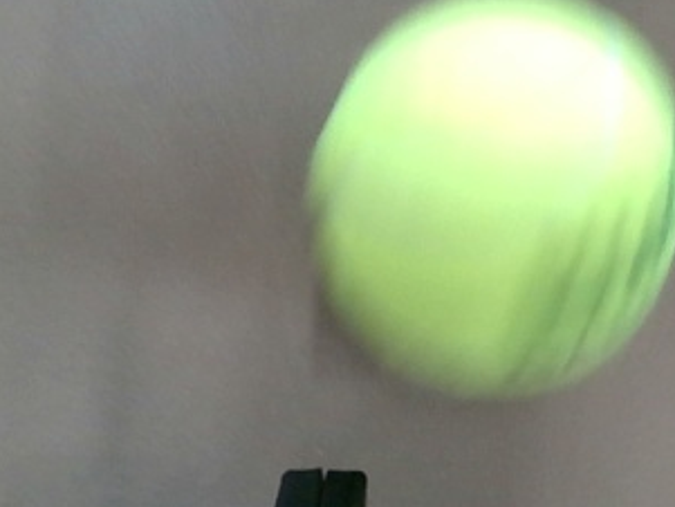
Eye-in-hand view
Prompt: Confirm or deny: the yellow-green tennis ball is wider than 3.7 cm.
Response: yes

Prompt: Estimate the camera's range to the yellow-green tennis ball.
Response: 15.4 cm

